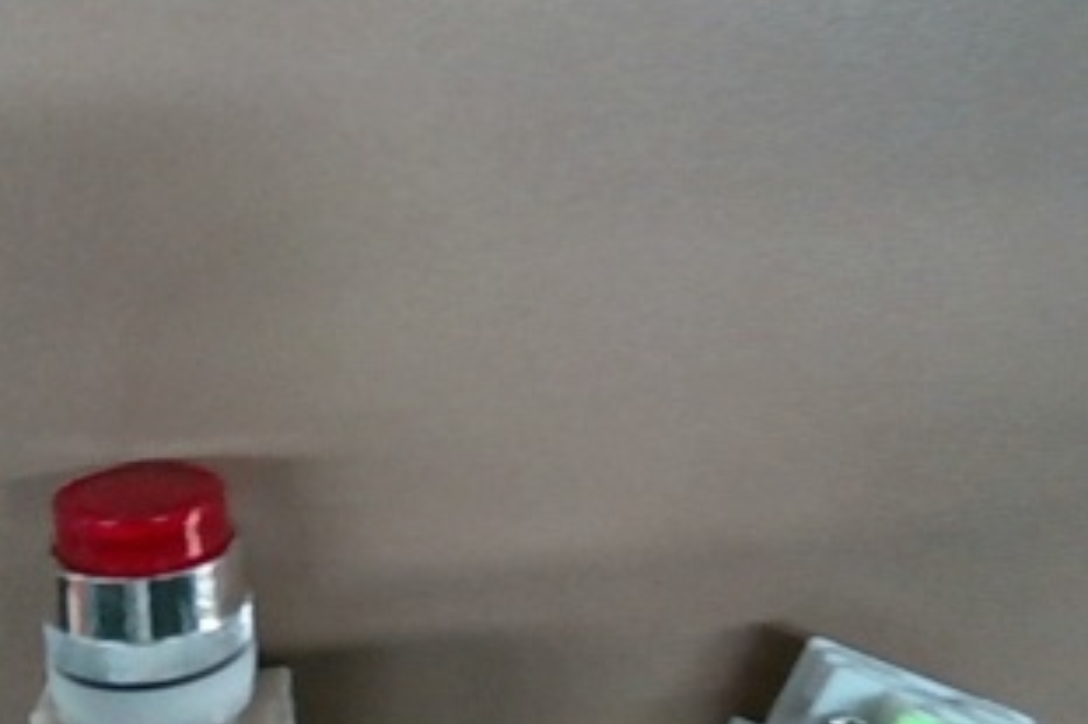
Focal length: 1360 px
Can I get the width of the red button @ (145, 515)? 0.9 inches
